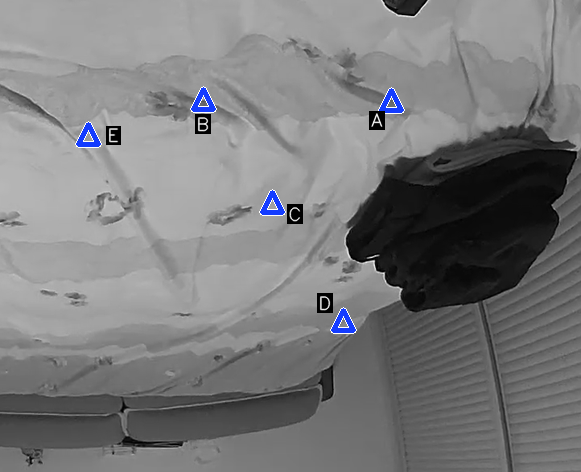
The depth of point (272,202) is 704 millimeters.
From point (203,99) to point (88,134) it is 135 millimeters.
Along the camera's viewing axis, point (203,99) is 494 millimeters out.
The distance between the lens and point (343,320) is 1522 millimeters.
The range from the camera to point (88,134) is 498 millimeters.
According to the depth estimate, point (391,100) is 562 millimeters from the camera.
